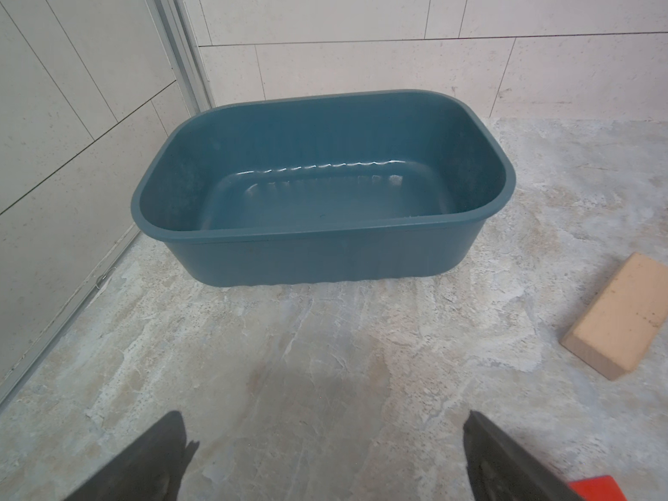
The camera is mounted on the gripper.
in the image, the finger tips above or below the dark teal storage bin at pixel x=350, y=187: below
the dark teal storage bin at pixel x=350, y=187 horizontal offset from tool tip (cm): right by 2.0
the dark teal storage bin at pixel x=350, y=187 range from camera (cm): 28.7
